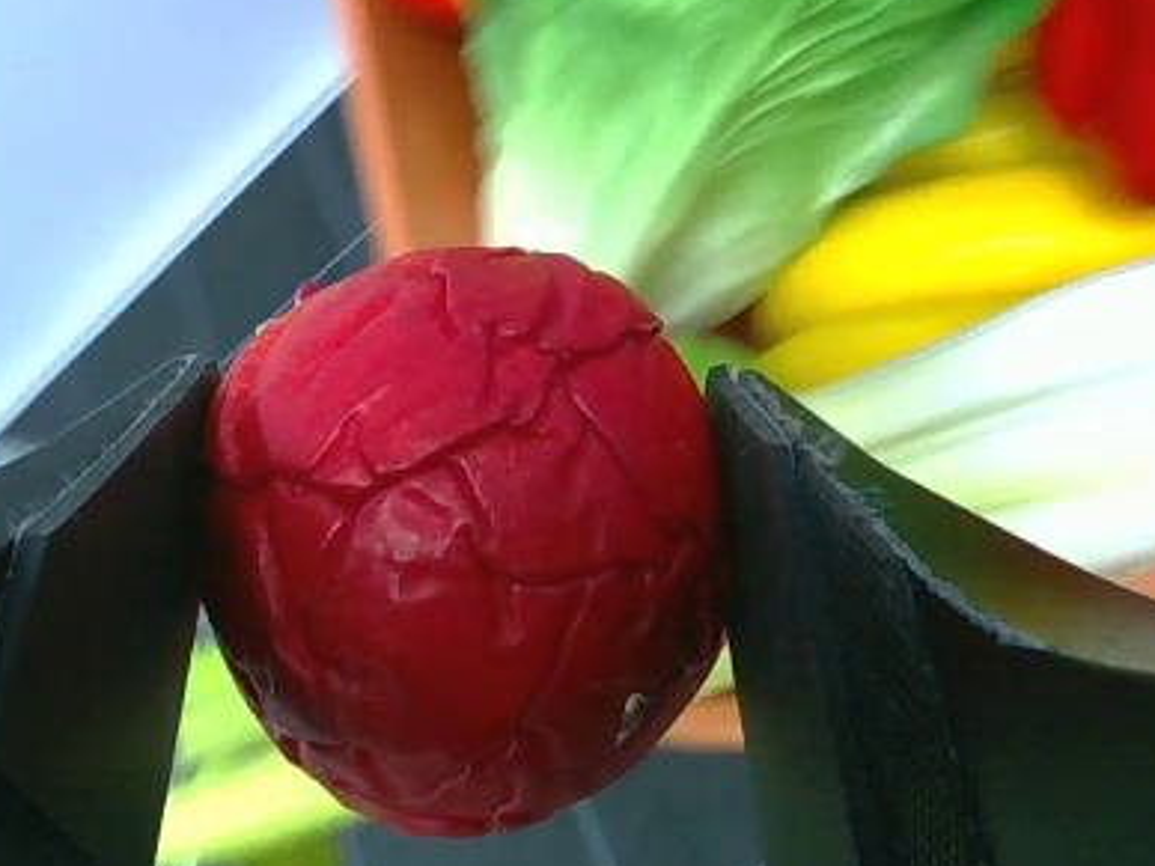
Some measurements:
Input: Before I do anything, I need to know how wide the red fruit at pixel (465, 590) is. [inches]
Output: The red fruit at pixel (465, 590): about 2.1 in.
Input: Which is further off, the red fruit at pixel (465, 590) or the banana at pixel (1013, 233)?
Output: The banana is farther.
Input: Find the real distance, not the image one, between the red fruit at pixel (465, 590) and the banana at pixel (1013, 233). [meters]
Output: My estimate is 0.202 m.
